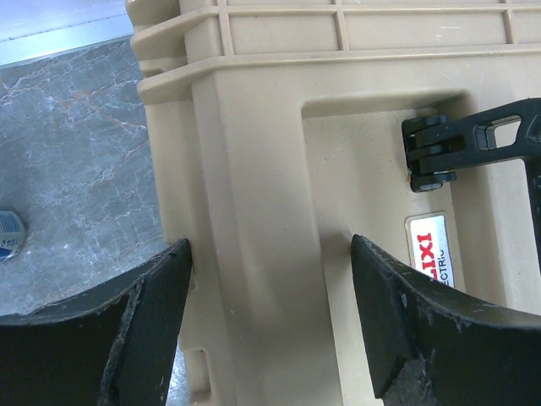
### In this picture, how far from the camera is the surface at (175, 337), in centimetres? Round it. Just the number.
12

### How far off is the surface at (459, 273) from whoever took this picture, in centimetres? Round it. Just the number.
19

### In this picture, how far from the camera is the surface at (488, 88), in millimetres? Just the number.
175

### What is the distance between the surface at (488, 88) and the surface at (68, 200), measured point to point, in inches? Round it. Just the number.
13

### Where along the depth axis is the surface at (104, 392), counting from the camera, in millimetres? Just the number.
74

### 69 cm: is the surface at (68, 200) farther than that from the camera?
No.

